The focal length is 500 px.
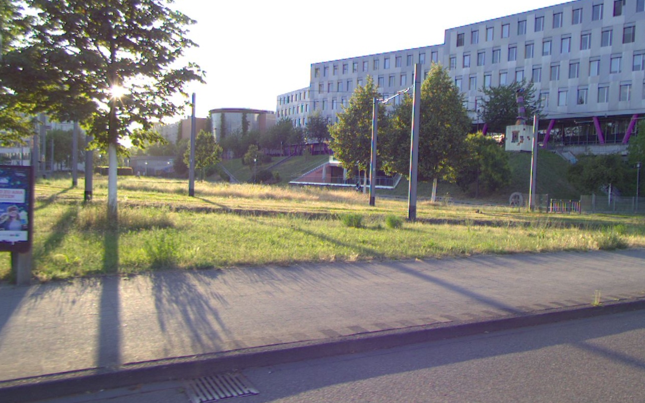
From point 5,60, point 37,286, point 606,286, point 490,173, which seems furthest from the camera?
point 490,173

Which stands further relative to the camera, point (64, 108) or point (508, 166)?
point (508, 166)

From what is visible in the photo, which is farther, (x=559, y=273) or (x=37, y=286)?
(x=559, y=273)

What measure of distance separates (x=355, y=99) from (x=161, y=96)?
30.3m

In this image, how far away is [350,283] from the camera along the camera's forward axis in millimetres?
7084

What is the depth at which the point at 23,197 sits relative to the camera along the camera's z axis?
20.1 feet

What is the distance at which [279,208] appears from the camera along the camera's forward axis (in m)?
21.4

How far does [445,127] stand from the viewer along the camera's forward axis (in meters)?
36.7

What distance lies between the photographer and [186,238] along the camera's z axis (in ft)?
35.9

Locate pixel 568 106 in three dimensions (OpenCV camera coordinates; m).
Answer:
(35.59, -13.19, 71.67)

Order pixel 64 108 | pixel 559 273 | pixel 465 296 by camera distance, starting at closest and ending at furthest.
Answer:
pixel 465 296, pixel 559 273, pixel 64 108

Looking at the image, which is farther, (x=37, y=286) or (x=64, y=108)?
(x=64, y=108)

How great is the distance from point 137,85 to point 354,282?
9.24 m

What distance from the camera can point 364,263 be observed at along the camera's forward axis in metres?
8.76

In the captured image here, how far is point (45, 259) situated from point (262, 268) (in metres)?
3.23

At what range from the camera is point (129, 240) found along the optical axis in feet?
32.3

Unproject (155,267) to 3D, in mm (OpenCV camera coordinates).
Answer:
(-2538, 968, 7559)

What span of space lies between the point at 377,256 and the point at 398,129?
31312 mm

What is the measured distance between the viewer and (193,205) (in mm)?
21869

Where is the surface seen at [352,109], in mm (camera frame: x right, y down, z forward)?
(2520, -7486, 41900)

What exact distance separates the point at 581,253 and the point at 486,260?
127 inches

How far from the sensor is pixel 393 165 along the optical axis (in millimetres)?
38038

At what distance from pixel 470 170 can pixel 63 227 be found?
50331mm
